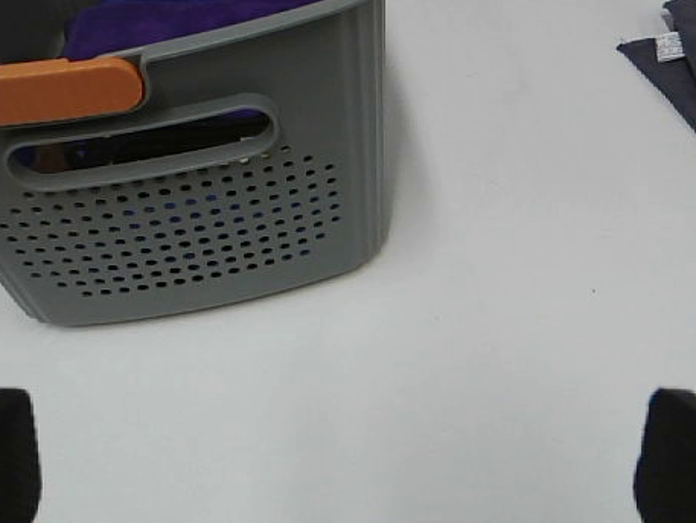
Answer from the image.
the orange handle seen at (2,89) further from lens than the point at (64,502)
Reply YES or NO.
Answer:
NO
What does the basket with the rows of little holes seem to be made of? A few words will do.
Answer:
Grey molded plastic
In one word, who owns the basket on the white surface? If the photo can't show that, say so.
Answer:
Unknown
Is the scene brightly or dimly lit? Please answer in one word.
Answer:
Brightly
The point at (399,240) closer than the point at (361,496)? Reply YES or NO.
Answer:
NO
